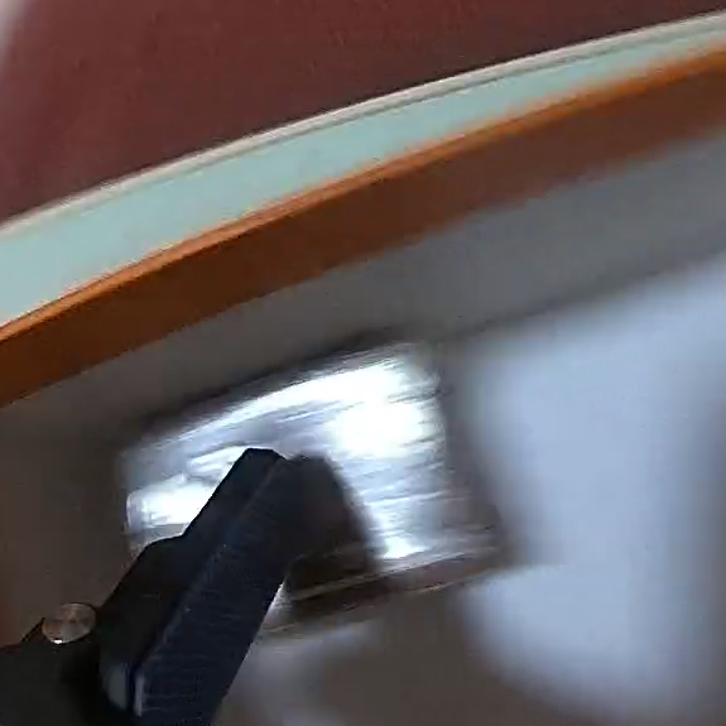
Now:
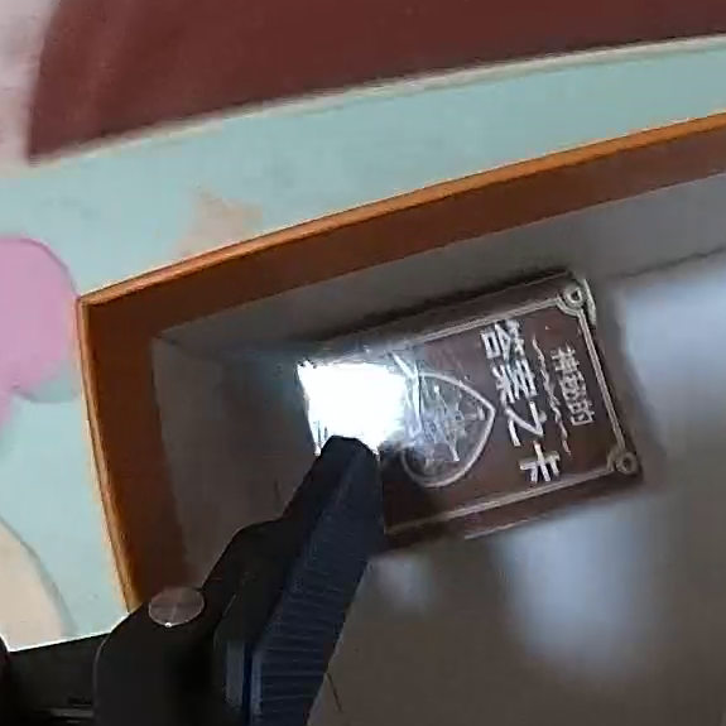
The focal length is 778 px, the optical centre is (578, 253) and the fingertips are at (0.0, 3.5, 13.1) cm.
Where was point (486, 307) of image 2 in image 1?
[316, 374]
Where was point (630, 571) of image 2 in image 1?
[498, 656]
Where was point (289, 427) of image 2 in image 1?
[110, 520]
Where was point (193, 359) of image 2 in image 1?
[11, 449]
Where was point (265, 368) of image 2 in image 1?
[88, 455]
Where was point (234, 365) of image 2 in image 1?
[55, 454]
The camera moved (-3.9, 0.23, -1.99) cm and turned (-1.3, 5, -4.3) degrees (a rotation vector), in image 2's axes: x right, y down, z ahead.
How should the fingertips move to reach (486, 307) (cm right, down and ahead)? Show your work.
Same point in image 1: (316, 374)
Lens distortion: small
With the camera's turn undone = (316, 374) rotated by (1.3, -5, 4.3) degrees = (231, 337)
Parallax in x = 231 − 486 = -255 px
Pixels from centre = 231 − 578 = -347 px
Depth = (focal length × move right − pixels from centre × move ahead) ÷ parallax = (778 × (-3.9) − (-347) × (-1.99)) ÷ (-255) = (-3034.2 − 690.53) ÷ (-255) = -3724.73 ÷ (-255) = 14.6 cm
Right of the camera = (x − centre x) × depth ÷ focal length = (486 − 578) × 14.6 ÷ 778 = -1.7 cm
Down from the camera = (y − centre y) × depth ÷ focal length = (307 − 253) × 14.6 ÷ 778 = 1.0 cm
Offset = (right, down, depth) − fingertips = (-1.7, 1.0, 14.6) − (0.0, 3.5, 13.1) = (-1.7, -2.5, 1.5) cm
Between the fingers? no
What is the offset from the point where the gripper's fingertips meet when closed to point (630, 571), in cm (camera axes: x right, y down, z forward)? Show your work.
Same point in image 1: (498, 656)
Lens distortion: large, but it has little effect on this depth
With the camera's turn undone = (498, 656) rotated by (1.3, -5, 4.3) degrees = (400, 630)
Parallax in x = 400 − 630 = -230 px
Pixels from centre = 400 − 578 = -178 px
Depth = (focal length × move right − pixels from centre × move ahead) ÷ parallax = (778 × (-3.9) − (-178) × (-1.99)) ÷ (-230) = (-3034.2 − 354.22) ÷ (-230) = -3388.42 ÷ (-230) = 14.7 cm
Right of the camera ≈ 1.1 cm
Down from the camera ≈ 6.4 cm
Offset = (right, down, depth) − fingertips = (1.1, 6.4, 14.7) − (0.0, 3.5, 13.1) = (1.1, 2.9, 1.6) cm
Between the fingers? no
